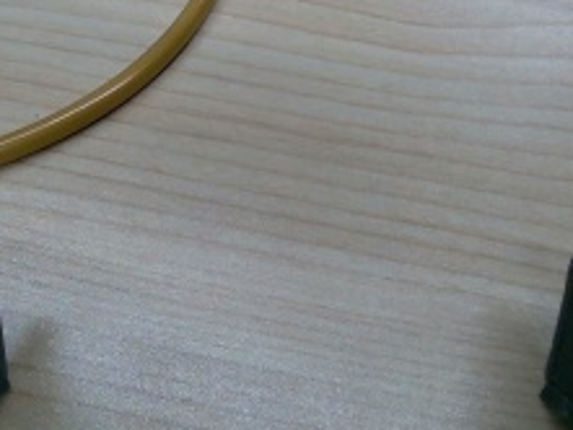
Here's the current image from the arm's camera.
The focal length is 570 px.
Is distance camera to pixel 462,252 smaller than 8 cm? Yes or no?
No

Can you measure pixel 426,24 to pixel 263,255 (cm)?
7.3

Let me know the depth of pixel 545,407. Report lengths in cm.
8.9

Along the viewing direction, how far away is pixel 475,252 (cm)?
11.0

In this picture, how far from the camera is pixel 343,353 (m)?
0.097

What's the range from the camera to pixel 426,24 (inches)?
5.5

